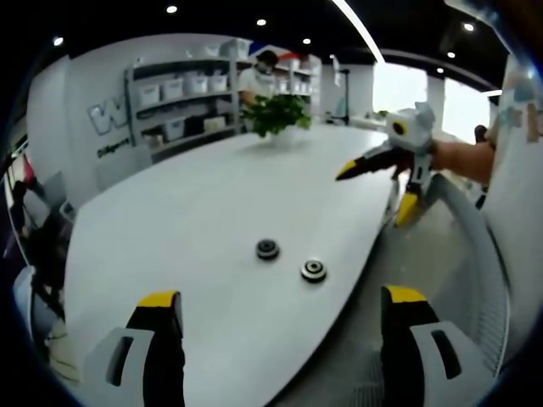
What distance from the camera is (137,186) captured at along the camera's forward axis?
25.89 inches

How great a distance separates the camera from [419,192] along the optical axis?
19.7 centimetres

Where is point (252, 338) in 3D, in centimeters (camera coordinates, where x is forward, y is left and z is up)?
(19.5, 3.4, -17.7)

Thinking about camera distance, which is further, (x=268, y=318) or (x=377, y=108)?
(x=377, y=108)

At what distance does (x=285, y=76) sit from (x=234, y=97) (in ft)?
4.927

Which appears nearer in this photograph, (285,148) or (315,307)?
(315,307)

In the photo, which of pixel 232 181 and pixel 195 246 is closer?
pixel 195 246

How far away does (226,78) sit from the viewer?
1941 millimetres

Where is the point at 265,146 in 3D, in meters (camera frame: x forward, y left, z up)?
(0.990, 0.067, 0.352)

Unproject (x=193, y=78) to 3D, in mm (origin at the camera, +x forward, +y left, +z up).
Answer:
(1550, 988, 1526)

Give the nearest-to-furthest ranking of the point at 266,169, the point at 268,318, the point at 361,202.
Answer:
the point at 268,318, the point at 361,202, the point at 266,169

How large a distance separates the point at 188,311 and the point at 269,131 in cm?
85.9

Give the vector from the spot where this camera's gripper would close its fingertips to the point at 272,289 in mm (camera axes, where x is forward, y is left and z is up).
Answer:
(148, 11, -70)

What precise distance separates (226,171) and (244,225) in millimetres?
367

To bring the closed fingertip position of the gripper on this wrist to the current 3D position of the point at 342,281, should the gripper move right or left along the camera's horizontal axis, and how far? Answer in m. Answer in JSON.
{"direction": "right", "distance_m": 0.103}

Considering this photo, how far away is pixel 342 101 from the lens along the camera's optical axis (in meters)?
1.737

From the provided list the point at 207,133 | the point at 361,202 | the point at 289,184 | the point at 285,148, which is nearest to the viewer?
the point at 361,202

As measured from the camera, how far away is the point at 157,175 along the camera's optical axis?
0.753 metres

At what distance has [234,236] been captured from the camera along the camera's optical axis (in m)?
0.373

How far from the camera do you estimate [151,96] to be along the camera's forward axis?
4.444 ft

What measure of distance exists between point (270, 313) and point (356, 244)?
21.3cm

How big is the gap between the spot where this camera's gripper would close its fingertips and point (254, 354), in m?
0.147

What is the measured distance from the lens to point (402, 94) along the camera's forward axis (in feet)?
10.273

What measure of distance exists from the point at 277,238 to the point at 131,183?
0.847m

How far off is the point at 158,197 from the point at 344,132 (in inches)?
56.06

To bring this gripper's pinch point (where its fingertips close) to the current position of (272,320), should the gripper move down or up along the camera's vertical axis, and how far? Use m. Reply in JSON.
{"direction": "down", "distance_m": 0.100}

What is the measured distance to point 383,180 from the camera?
1.881 ft
